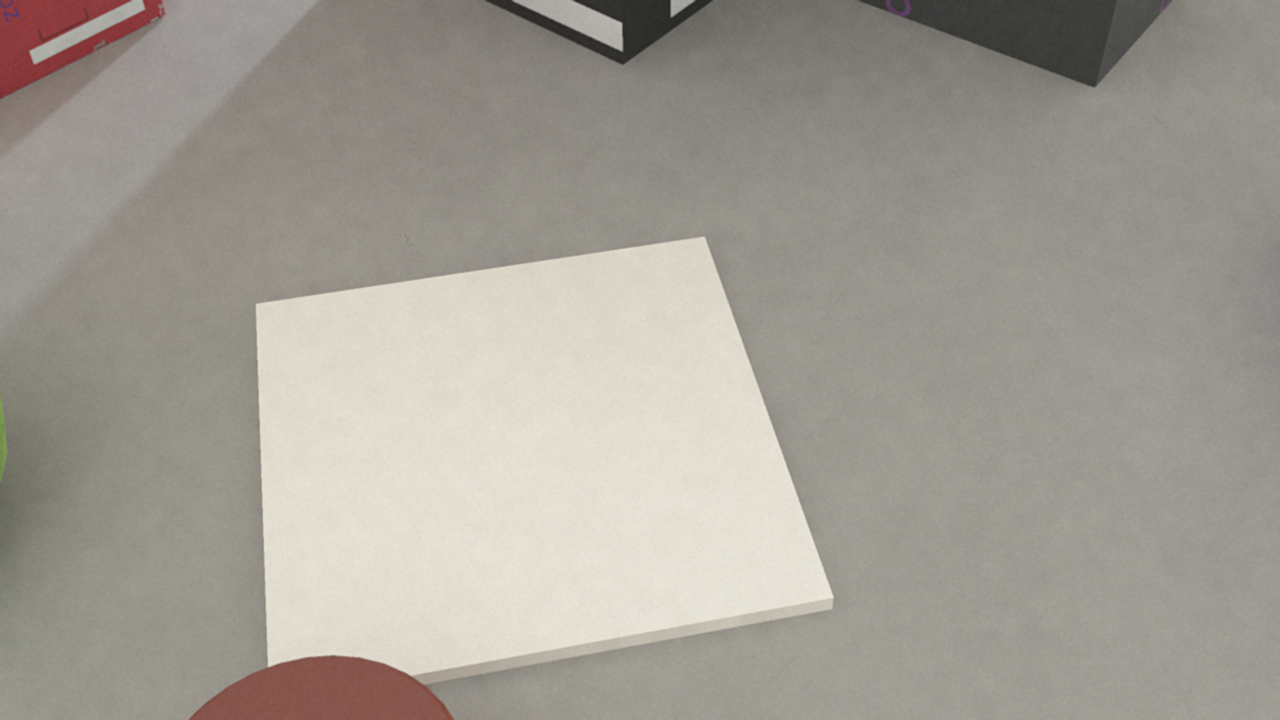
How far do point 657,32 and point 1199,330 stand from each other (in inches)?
6.66

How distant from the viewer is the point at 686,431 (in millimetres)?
309

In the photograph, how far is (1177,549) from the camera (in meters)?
0.291

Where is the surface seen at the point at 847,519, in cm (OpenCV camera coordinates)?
(4.2, 3.2, 29.7)

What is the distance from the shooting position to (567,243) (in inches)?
14.06

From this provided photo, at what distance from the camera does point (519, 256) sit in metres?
0.354

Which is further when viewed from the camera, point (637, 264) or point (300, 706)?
point (637, 264)

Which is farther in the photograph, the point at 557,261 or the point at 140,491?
the point at 557,261

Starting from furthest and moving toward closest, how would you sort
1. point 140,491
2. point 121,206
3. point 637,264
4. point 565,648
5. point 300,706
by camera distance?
point 121,206
point 637,264
point 140,491
point 565,648
point 300,706

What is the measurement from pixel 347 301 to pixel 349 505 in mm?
60

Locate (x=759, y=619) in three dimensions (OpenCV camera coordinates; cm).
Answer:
(2.3, 5.0, 28.0)

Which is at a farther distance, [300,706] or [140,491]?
[140,491]

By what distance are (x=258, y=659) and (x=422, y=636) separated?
0.032 meters

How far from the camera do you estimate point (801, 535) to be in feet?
0.952

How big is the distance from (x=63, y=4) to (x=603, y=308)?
0.184m

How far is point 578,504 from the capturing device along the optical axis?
0.972 feet

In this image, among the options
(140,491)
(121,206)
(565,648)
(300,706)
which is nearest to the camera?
(300,706)

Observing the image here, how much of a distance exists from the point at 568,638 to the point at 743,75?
18.9 cm

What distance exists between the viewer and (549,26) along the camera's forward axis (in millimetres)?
418

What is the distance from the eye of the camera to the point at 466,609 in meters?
0.279

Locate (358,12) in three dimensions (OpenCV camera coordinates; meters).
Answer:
(-0.082, -0.102, 0.429)

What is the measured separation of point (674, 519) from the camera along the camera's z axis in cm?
29.3

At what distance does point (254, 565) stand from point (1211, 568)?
18.9 cm
